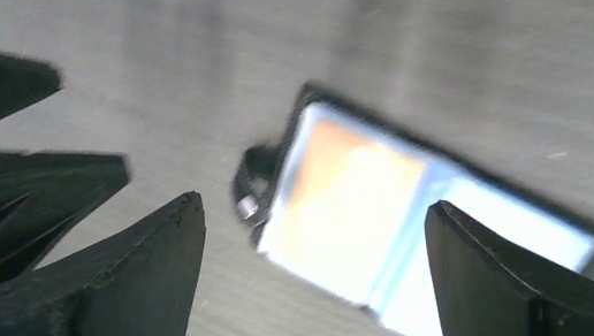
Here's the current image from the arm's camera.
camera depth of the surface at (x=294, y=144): 248 millimetres
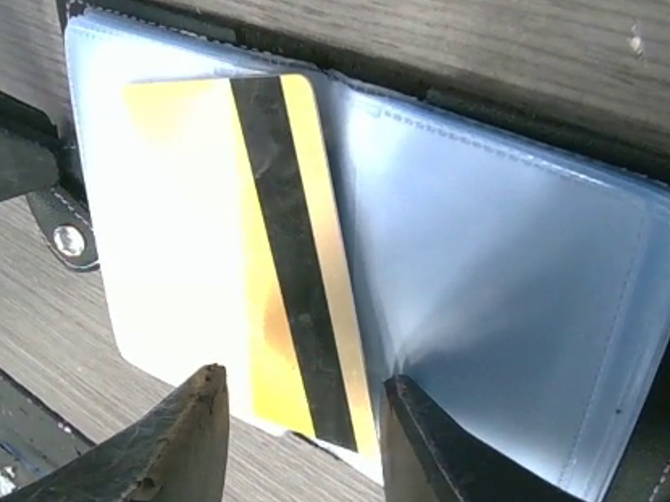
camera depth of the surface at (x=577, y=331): 114 millimetres
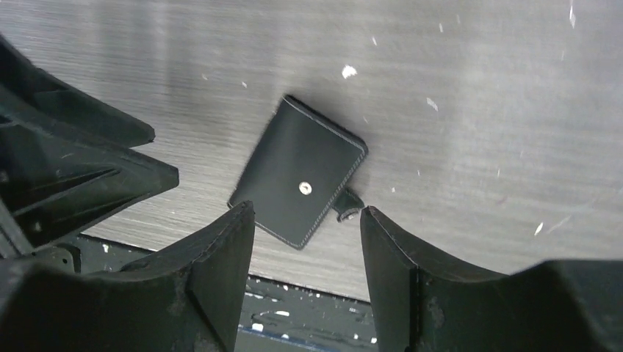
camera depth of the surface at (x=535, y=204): 233 millimetres
